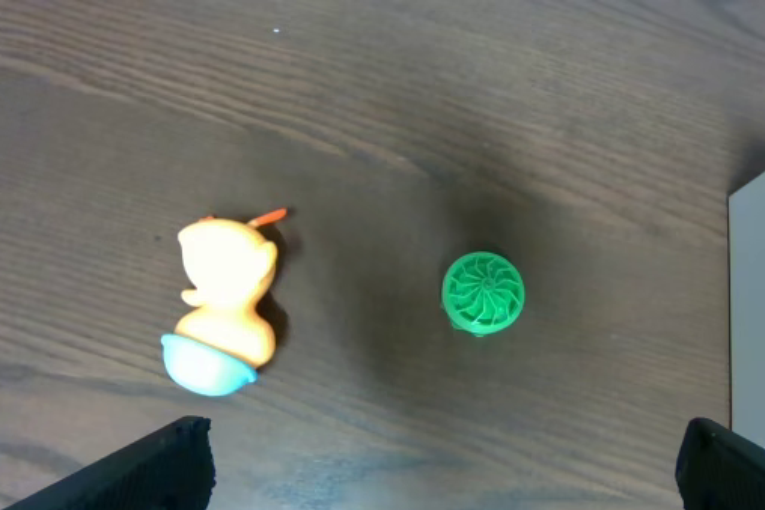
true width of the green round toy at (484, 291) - 5.0 cm
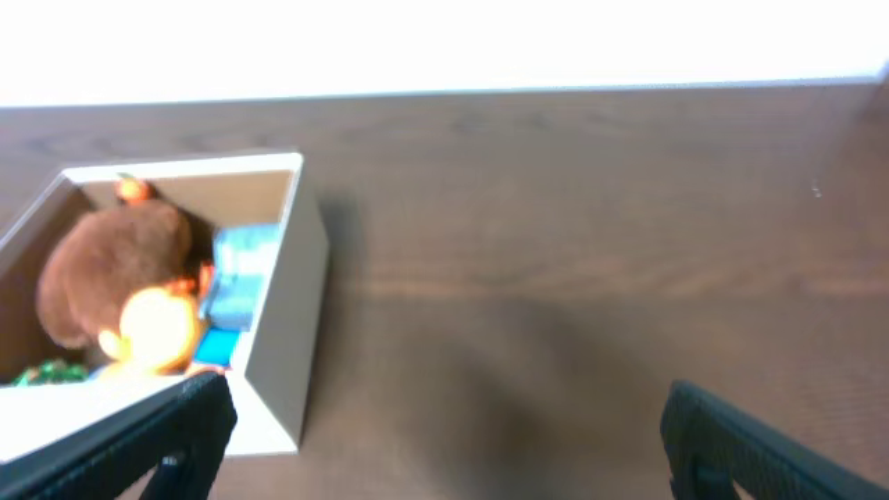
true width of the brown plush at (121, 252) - 5.7 cm
